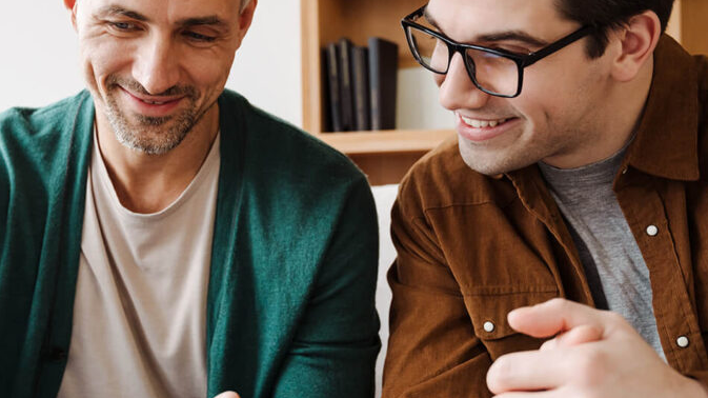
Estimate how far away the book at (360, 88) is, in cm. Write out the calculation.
Edges: (359, 45), (362, 130)
True span ≈ 23.8 cm
Span in the image = √((362 - 359)² + (130 - 45)²) = 85 px
Focal length ≈ 980 px
Depth = focal length × true span / span in the image = 980 × 23.8 / 85 = 274.4 cm
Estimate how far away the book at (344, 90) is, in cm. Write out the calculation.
Edges: (343, 38), (349, 130)
True span ≈ 25.6 cm
Span in the image = √((349 - 343)² + (130 - 38)²) = 92 px
Depth = focal length × true span / span in the image = 980 × 25.6 / 92 = 272.7 cm
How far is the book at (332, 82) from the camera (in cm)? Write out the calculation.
Edges: (330, 43), (333, 133)
True span ≈ 25.1 cm
Span in the image = √((333 - 330)² + (133 - 43)²) = 90 px
Depth = focal length × true span / span in the image = 980 × 25.1 / 90 = 273.3 cm
